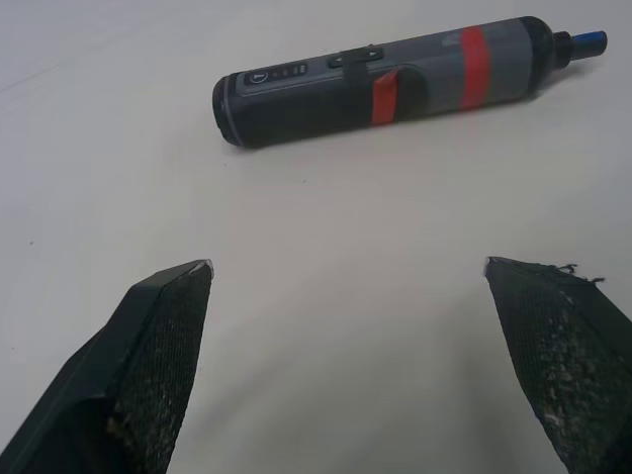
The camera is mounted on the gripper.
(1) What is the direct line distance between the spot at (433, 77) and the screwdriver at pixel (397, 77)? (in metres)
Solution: 0.014 metres
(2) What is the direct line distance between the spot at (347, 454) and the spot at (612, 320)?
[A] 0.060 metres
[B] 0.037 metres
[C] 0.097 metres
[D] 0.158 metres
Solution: [A] 0.060 metres
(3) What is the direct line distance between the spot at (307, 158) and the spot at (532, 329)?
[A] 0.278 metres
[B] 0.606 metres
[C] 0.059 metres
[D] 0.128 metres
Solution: [D] 0.128 metres
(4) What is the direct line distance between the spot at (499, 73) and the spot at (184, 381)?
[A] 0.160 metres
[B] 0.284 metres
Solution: [A] 0.160 metres
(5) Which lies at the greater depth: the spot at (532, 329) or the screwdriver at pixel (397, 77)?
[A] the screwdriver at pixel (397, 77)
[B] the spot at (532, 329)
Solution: [A] the screwdriver at pixel (397, 77)
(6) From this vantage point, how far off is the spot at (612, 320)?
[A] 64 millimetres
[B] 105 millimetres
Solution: [A] 64 millimetres
